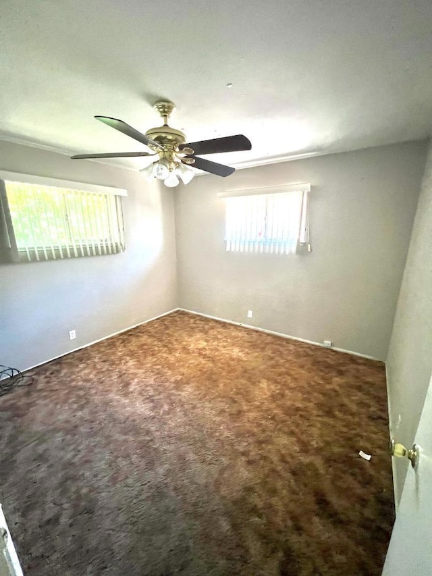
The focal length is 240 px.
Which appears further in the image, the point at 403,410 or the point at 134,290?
the point at 134,290

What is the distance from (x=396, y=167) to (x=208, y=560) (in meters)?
3.35

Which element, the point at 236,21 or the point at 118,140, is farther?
the point at 118,140

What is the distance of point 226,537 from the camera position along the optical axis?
4.06 ft

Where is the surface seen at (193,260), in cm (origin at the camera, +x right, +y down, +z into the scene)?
(-39, -47, 419)

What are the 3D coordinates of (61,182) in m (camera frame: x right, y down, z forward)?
(-1.71, -1.16, 2.69)

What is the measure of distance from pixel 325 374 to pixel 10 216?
3593 mm

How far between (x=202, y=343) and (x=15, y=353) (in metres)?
2.08

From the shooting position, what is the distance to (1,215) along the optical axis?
2350mm

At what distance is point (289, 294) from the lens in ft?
10.9

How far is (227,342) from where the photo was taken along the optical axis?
3.34m

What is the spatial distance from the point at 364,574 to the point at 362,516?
27 cm

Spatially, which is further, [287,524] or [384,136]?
[384,136]

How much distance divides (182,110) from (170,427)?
241 cm

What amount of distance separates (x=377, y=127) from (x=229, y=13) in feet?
5.56

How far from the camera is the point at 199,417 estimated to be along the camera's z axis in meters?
2.02

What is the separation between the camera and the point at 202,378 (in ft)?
8.38

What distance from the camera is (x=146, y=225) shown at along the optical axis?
12.5 feet

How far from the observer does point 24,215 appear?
8.18 ft

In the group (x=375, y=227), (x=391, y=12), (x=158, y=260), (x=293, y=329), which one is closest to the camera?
(x=391, y=12)

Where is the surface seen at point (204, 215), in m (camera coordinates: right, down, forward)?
(-0.18, -1.15, 3.87)

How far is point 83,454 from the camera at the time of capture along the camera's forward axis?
169 centimetres

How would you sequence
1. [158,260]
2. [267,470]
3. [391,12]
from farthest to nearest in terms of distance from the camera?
[158,260] > [267,470] > [391,12]
